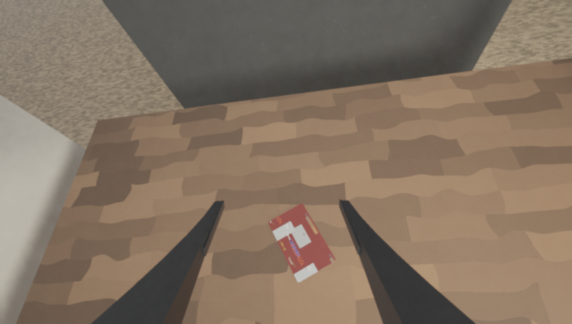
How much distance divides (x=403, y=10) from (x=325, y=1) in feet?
0.59

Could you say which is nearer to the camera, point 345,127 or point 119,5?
point 345,127

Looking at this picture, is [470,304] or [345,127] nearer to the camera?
[470,304]

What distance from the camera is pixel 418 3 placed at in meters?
0.59

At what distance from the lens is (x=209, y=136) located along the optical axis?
45.3cm

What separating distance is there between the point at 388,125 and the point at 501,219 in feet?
0.60

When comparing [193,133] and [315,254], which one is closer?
[315,254]

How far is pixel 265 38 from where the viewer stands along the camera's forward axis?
661 millimetres

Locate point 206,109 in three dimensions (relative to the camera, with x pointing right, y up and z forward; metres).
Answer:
(-0.143, 0.095, 0.484)

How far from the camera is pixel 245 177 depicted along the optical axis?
404mm

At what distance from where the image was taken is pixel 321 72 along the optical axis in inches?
29.93

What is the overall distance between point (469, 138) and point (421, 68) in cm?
46.2

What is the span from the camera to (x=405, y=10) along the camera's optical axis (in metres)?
0.61

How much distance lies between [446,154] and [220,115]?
0.36 meters

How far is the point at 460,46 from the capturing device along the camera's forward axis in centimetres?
69.4

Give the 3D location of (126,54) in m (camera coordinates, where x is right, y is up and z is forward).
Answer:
(-1.187, 0.800, 1.990)

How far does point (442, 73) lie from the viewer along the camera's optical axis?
0.77m

